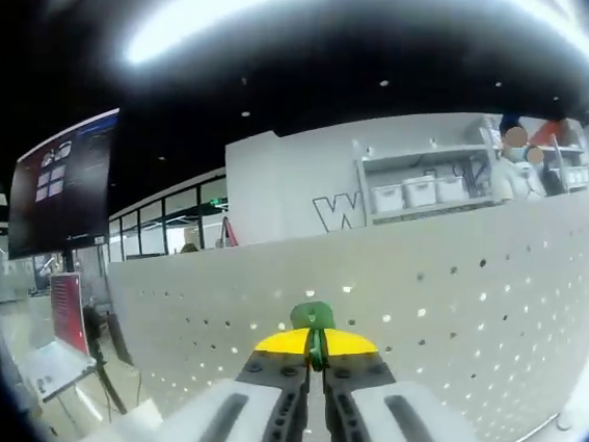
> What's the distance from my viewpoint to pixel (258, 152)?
2.87 m
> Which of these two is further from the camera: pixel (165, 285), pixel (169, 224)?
pixel (169, 224)
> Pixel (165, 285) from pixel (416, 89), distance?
2.88 m
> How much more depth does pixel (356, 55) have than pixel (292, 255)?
1.42 m
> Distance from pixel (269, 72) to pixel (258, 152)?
1.22 m
